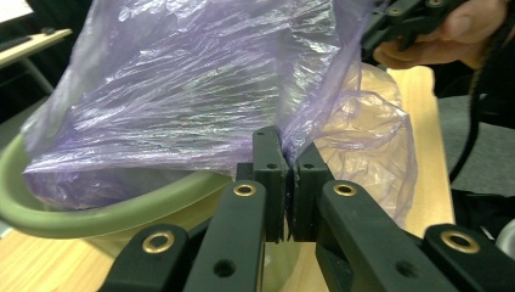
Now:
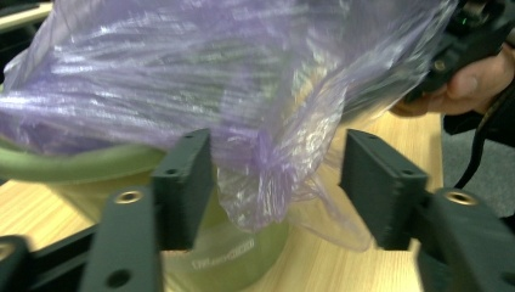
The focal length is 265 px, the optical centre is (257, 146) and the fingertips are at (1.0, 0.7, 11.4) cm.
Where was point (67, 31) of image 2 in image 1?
[80, 87]
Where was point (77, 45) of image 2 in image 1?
[89, 100]
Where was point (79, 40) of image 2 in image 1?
[90, 95]
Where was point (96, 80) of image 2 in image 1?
[114, 127]
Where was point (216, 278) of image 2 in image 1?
out of view
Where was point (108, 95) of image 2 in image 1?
[128, 137]
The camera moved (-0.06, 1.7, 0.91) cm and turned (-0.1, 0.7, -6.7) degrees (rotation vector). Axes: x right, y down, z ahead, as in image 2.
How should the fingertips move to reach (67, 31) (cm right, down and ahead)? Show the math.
Same point in image 1: (80, 87)
Lens distortion: small
Without the rotation = (80, 87) rotated by (0.1, -0.7, 6.7) degrees = (83, 65)
Shift in y = 65 − 31 = 34 px
Pixels from centre = 65 − 146 = -81 px
Depth = (focal length × move down − pixels from centre × move ahead) / shift = (265 × 1.7 − (-81) × 0.91) / 34 = (450.5 − (-73.71)) / 34 = 524.21 / 34 = 15.4 cm
Right of the camera ≈ -11.2 cm
Down from the camera ≈ -6.8 cm
From the fingertips = (right, down, depth) − fingertips = (-11.2, -6.8, 15.4) − (1.0, 0.7, 11.4) = (-12.2, -7.5, 4.0) cm
Would closing now pinch that exact spot? no
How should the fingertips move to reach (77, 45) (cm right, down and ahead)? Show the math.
Same point in image 1: (89, 100)
Lens distortion: small
Without the rotation = (89, 100) rotated by (0.1, -0.7, 6.7) degrees = (91, 80)
Shift in y = 80 − 45 = 35 px
Pixels from centre = 80 − 146 = -66 px
Depth = (focal length × move down − pixels from centre × move ahead) / shift = (265 × 1.7 − (-66) × 0.91) / 35 = (450.5 − (-60.06)) / 35 = 510.56 / 35 = 14.6 cm
Right of the camera ≈ -10.1 cm
Down from the camera ≈ -5.6 cm
From the fingertips = (right, down, depth) − fingertips = (-10.1, -5.6, 14.6) − (1.0, 0.7, 11.4) = (-11.1, -6.3, 3.2) cm
Would closing now pinch that exact spot? no
